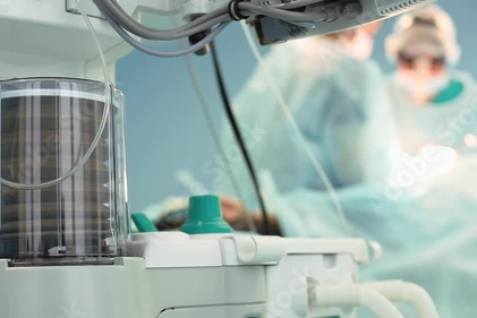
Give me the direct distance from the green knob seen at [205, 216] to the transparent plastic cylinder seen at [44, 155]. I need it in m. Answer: Just about 0.26m.
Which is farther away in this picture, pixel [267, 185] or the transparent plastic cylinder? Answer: The more distant is pixel [267, 185].
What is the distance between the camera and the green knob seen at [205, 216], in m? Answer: It's roughly 1.52m from the lens.
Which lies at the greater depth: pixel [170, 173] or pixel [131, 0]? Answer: Farther: pixel [170, 173]
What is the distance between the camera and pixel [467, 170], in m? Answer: Estimated at 2.12m.
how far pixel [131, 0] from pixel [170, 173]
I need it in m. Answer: It's about 0.64m.
